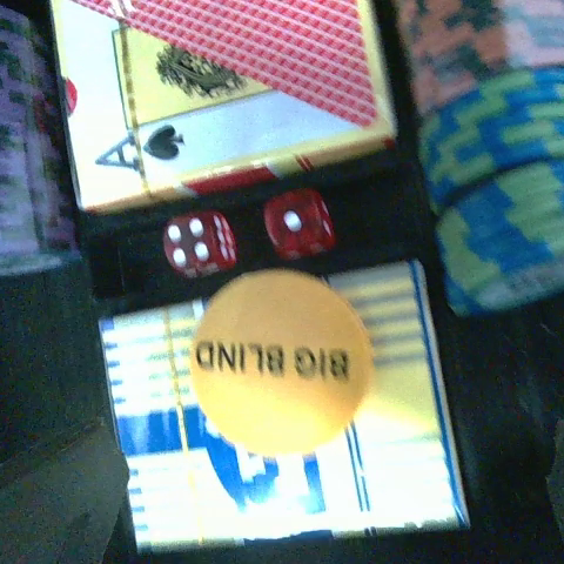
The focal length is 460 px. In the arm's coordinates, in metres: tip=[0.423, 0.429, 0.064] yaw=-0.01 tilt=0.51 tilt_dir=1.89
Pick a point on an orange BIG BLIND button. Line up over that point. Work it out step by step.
Orange BIG BLIND button: pixel (283, 353)
Where the gripper would land: (348, 421)
Error right in the picture ≈ -0.016 m
Error up in the picture ≈ 0.017 m
Picture right, in the arm's axes = (cos(yaw), sin(yaw)) = (cos(-0.01), sin(-0.01)) = (1.000, -0.010)
Picture up, in the arm's axes = (-sin(yaw), cos(yaw)) = (0.010, 1.000)
Move = error right * picture right + error up * picture up = -0.016 * (1.000, -0.010) + 0.017 * (0.010, 1.000) = (-0.016, 0.017) m
Target = tip + move = (0.423, 0.429) + (-0.016, 0.017) = (0.407, 0.446) m
Distance to move = sqrt((-0.016)^2 + 0.017^2) = 0.023 m
Lined up already (within 0.02 m)? 0.023 >= 0.02, so no
